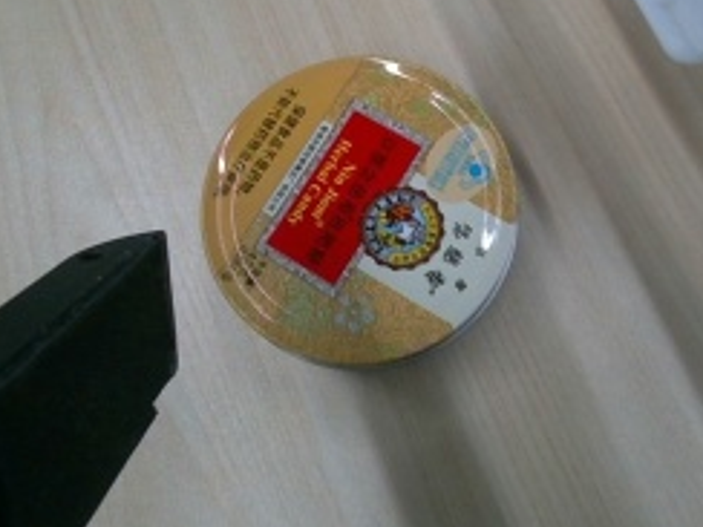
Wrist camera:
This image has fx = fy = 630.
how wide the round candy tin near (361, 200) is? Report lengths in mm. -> I'd say 68 mm.
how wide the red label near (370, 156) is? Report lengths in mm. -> I'd say 14 mm.
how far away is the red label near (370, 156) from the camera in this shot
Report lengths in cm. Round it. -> Looks like 14 cm.
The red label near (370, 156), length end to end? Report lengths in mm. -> Approximately 36 mm.
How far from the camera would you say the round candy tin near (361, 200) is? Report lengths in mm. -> It's about 138 mm away.
